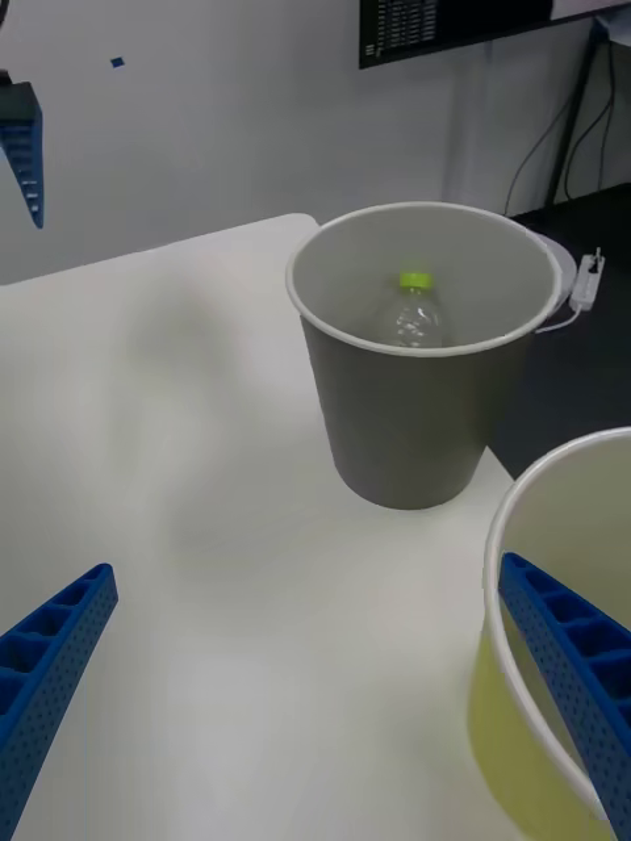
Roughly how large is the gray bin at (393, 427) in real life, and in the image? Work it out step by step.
True size ≈ 26.7 cm
Edge pixels: (335, 463), (460, 206)
Apparent size = √((460 − 335)² + (463 − 206)²) = 286 px
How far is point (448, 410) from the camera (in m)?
0.38
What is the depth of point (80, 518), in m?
0.54
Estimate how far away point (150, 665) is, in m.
0.44
